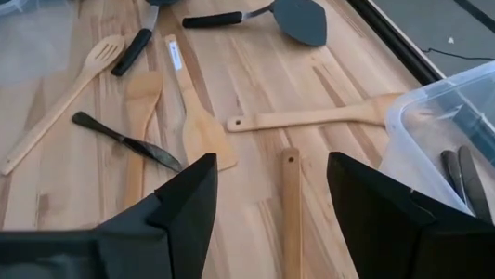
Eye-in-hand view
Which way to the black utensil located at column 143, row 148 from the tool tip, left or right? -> Left.
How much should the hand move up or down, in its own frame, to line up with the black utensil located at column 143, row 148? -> Down: 14.7 cm.
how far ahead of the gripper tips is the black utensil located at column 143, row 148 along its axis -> About 29.3 cm.
